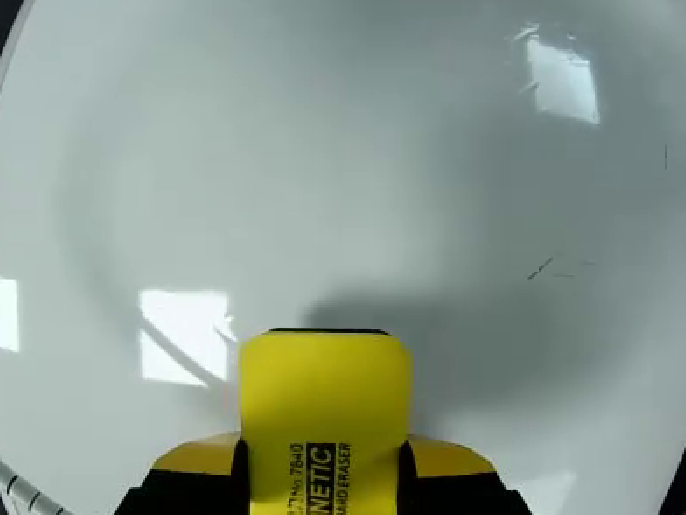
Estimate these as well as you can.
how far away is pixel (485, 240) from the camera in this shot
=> 153 mm
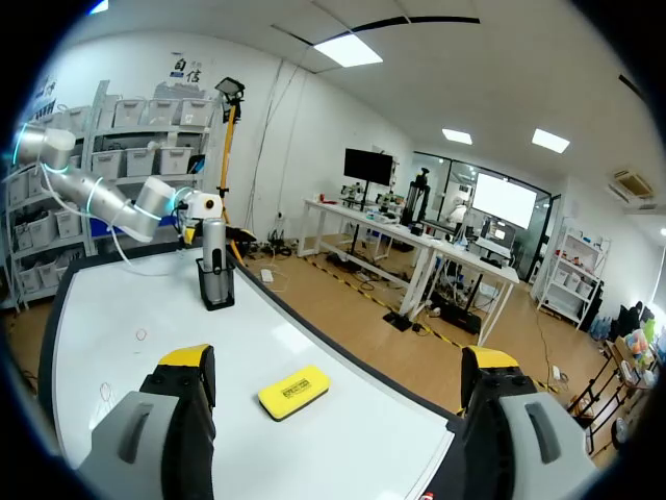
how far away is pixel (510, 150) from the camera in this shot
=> 3136 mm
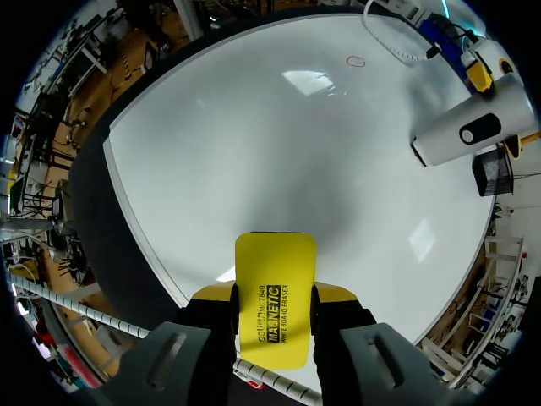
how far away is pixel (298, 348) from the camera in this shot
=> 89 mm
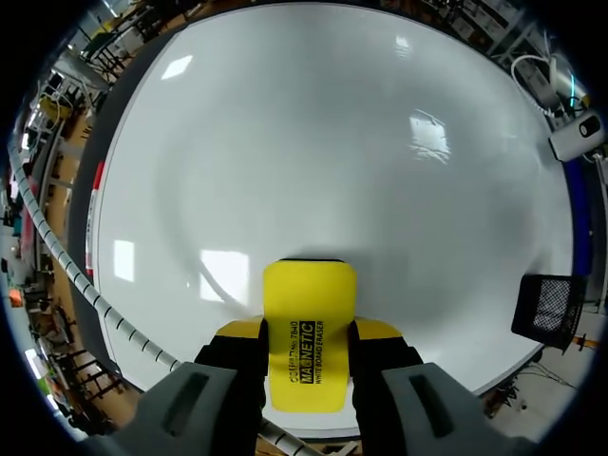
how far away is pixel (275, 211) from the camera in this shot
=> 135 mm
